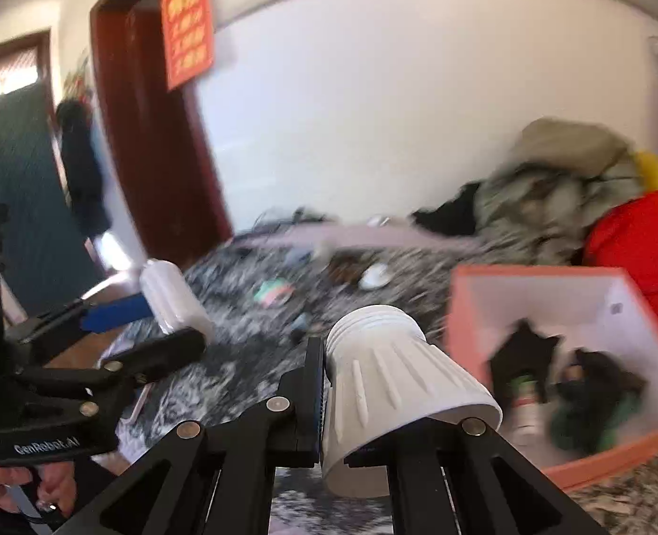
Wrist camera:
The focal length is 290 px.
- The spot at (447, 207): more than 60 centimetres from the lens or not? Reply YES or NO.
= YES
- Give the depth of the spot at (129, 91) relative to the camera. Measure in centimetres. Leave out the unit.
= 101
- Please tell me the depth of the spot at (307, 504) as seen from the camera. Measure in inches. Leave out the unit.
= 10
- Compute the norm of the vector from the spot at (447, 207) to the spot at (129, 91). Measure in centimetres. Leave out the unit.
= 155
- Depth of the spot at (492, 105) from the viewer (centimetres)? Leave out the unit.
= 61
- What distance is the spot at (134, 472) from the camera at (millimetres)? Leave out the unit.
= 43
